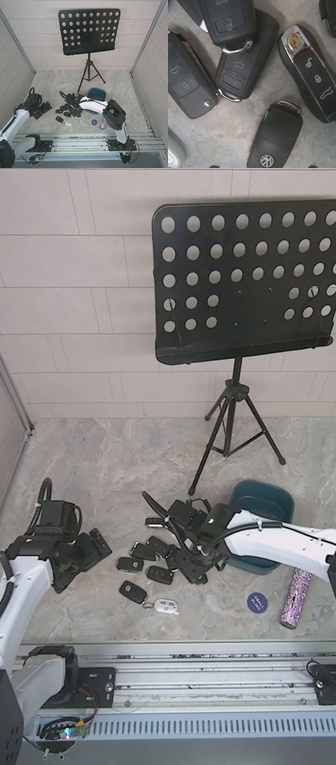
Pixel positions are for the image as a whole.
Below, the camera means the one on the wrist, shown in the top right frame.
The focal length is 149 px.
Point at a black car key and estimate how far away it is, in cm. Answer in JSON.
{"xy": [274, 141], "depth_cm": 13.0}
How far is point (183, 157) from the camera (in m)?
0.15
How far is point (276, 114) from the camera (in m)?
0.13
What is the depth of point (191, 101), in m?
0.13
